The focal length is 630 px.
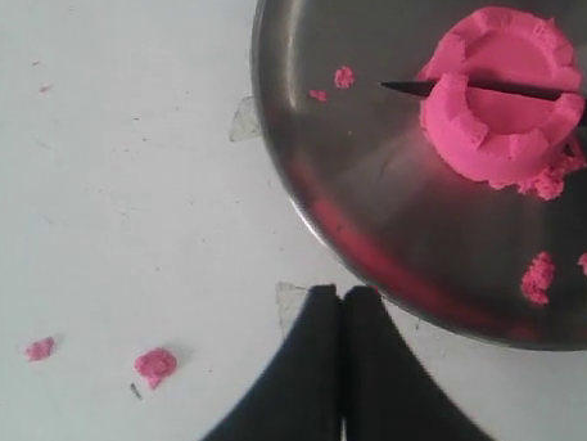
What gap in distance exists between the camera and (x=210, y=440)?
0.241 ft

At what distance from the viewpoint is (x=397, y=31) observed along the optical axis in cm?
30.2

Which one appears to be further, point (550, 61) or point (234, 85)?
point (234, 85)

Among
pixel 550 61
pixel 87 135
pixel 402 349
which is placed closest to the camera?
pixel 402 349

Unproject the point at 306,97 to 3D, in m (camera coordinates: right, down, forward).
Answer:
(0.006, -0.058, 0.297)

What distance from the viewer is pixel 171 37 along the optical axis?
305 mm

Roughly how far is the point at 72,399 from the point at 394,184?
163 mm

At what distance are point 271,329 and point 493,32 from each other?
0.538 feet

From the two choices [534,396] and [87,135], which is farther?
[87,135]

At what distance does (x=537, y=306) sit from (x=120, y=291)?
0.181 m

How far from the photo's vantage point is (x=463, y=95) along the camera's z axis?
0.877 ft

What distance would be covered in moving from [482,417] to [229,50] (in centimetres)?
20.1

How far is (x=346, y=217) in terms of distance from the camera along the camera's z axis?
0.284 m

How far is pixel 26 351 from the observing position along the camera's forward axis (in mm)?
278

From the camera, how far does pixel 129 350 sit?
0.278 meters

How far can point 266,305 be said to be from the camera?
11.10 inches

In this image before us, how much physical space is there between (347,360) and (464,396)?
0.201 m

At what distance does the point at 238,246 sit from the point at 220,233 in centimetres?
1.0

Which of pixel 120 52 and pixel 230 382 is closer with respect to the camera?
pixel 230 382

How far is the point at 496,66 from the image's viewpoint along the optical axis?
0.902 feet

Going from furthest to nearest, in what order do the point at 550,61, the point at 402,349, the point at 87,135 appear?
the point at 87,135 > the point at 550,61 > the point at 402,349

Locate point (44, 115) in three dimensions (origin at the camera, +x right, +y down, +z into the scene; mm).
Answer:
(-114, -49, 298)

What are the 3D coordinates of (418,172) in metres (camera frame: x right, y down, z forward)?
(0.058, -0.022, 0.290)
